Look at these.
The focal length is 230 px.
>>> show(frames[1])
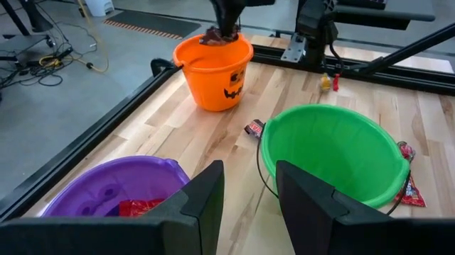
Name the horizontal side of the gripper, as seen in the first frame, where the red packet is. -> left
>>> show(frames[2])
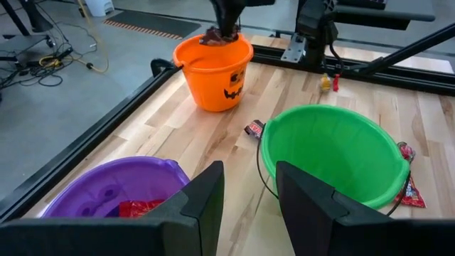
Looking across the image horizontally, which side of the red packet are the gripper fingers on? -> right
